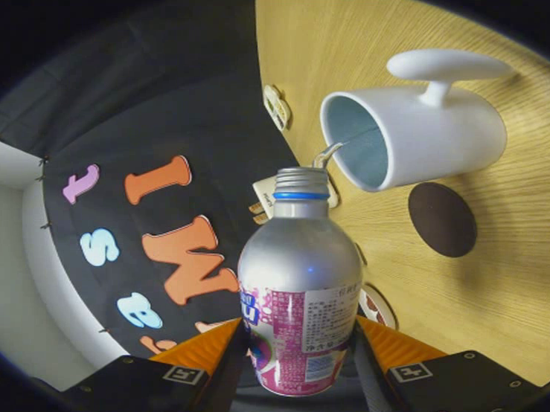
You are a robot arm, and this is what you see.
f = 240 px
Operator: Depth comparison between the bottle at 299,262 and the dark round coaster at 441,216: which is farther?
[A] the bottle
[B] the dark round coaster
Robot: B
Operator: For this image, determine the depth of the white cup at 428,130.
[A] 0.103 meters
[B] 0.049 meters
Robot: A
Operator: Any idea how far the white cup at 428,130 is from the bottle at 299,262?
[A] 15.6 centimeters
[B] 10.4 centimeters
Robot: B
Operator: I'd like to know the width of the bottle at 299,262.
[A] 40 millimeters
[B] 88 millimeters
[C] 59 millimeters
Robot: C
